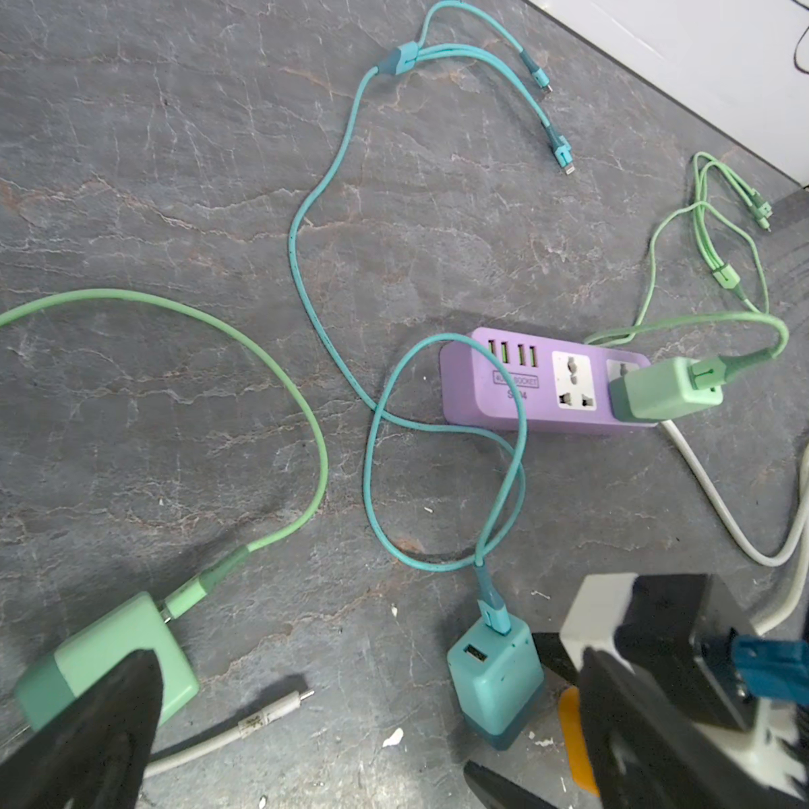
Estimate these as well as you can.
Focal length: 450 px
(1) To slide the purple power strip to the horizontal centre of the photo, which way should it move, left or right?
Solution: left
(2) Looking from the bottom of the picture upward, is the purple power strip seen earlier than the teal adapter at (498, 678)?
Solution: no
